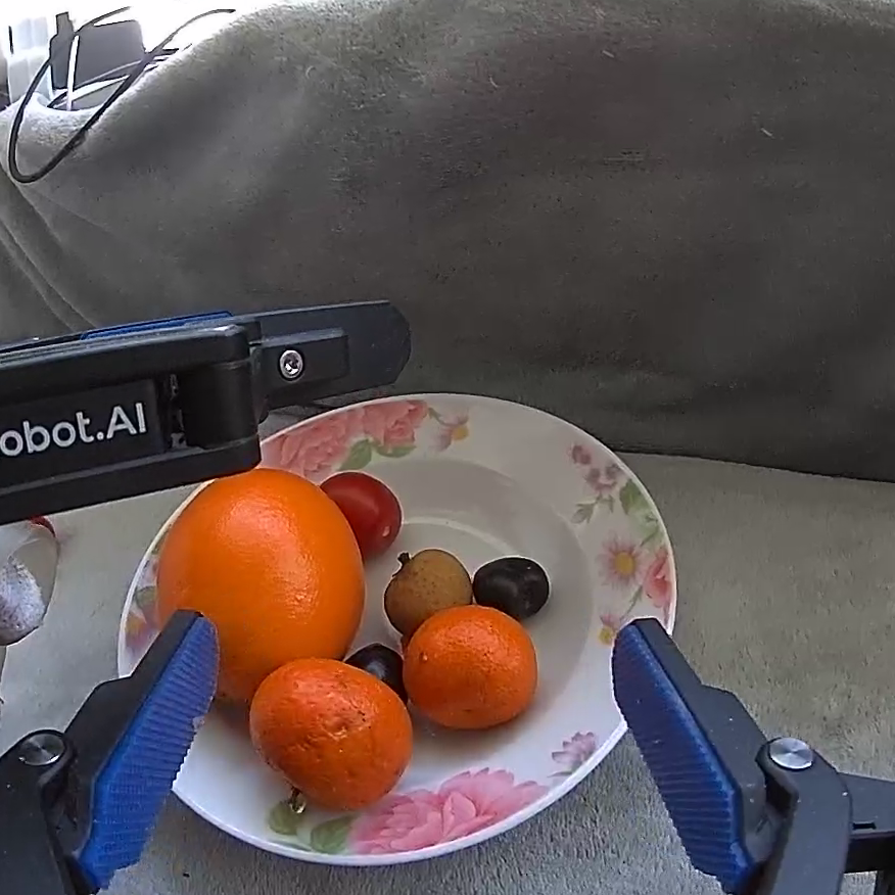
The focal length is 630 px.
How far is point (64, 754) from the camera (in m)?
0.069
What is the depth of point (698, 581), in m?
0.200
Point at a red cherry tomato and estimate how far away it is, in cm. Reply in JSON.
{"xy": [367, 509], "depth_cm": 21.9}
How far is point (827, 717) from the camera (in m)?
0.149
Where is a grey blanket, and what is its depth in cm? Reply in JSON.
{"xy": [663, 202], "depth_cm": 18.5}
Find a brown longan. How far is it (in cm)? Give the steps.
Pixel: (428, 591)
Edge pixels: (385, 611), (461, 563)
Apparent size = √((461 − 385)² + (611 − 563)²) = 90 px
Real size ≈ 2.8 cm
Distance = focal length × real size ÷ apparent size = 630 × 2.8 ÷ 90 = 19.6 cm
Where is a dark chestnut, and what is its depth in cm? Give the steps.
Pixel: (512, 585)
Edge pixels: (477, 570), (547, 599)
Apparent size = √((547 − 477)² + (599 − 570)²) = 76 px
Real size ≈ 2.4 cm
Distance = focal length × real size ÷ apparent size = 630 × 2.4 ÷ 76 = 19.9 cm
